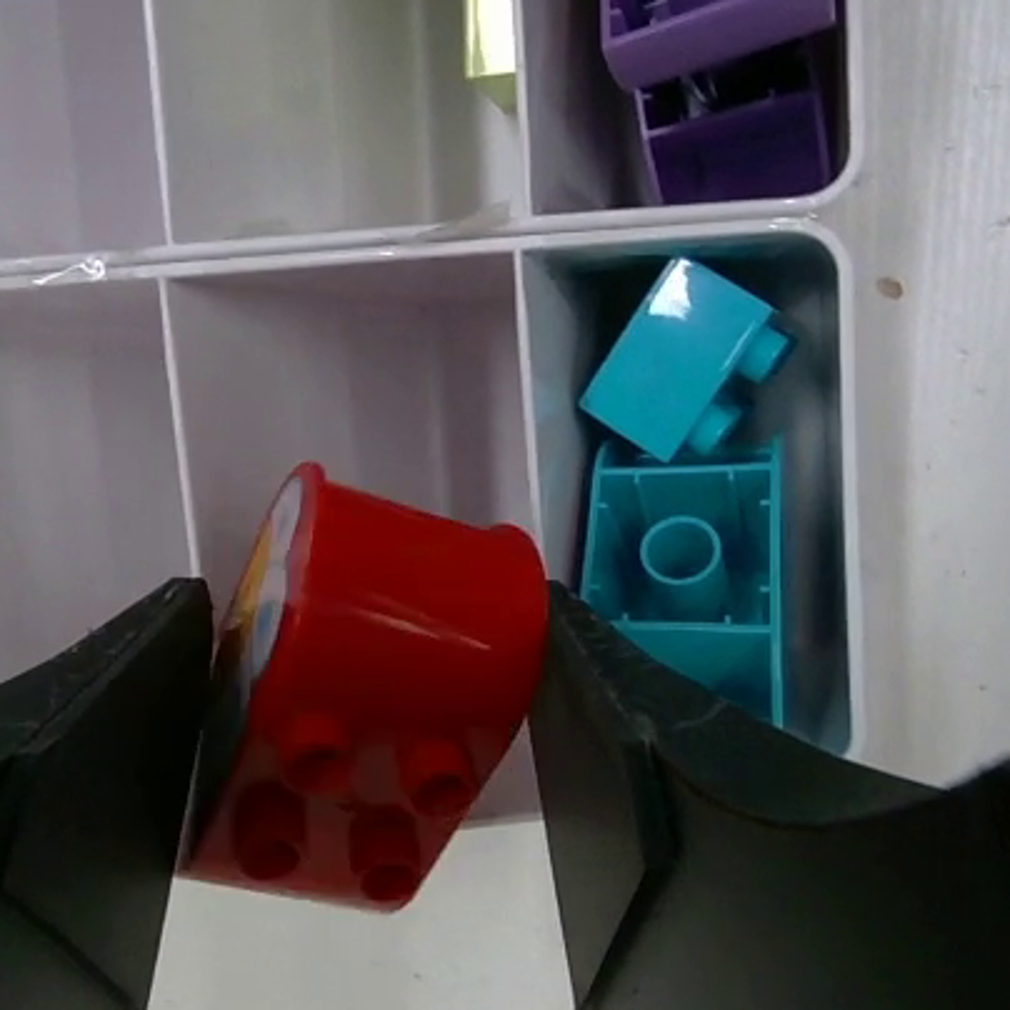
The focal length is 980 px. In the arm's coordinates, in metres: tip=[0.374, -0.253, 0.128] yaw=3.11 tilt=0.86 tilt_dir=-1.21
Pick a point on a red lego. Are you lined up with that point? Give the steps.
Red lego: at (381, 641)
Going straight down, the gripper lands at: (358, 600)
Error right in the picture ≈ 0.017 m
Error up in the picture ≈ 0.003 m
Picture right, in the arm's axes = (cos(yaw), sin(yaw)) = (cos(3.11), sin(3.11)) = (-1.000, 0.032)
Picture up, in the arm's axes = (-sin(yaw), cos(yaw)) = (-0.032, -1.000)
Move = error right × picture right + error up × picture up = 0.017 × (-1.000, 0.032) + 0.003 × (-0.032, -1.000) = (-0.017, -0.002) m
Target = tip + move = (0.374, -0.253) + (-0.017, -0.002) = (0.357, -0.255) m
Distance to move = √((-0.017)² + (-0.002)²) = 0.017 m
Lined up (within 0.02 m)? 0.017 < 0.02, so yes
